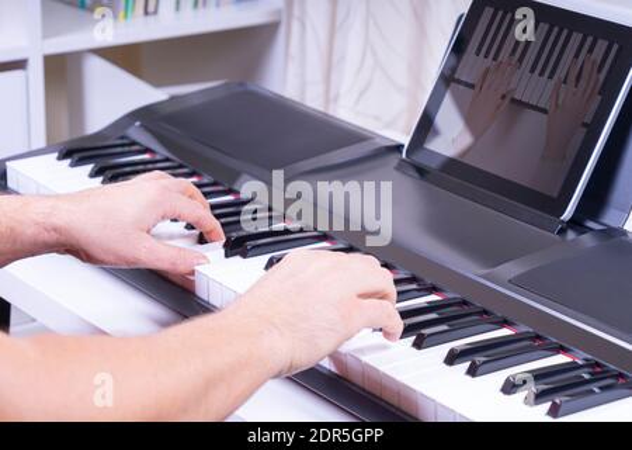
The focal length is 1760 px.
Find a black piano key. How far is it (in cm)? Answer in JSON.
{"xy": [570, 387], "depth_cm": 126.8}
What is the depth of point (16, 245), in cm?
146.7
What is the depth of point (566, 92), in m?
1.503
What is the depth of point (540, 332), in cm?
133.9
